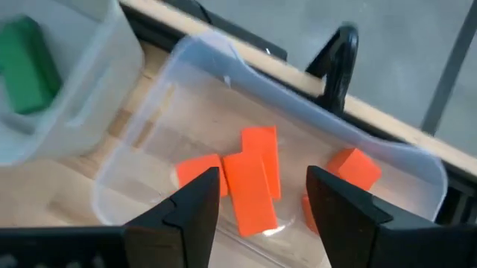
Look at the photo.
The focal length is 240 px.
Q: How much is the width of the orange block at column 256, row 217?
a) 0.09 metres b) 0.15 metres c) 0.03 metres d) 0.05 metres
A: c
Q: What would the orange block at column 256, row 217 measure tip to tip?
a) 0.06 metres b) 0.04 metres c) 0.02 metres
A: a
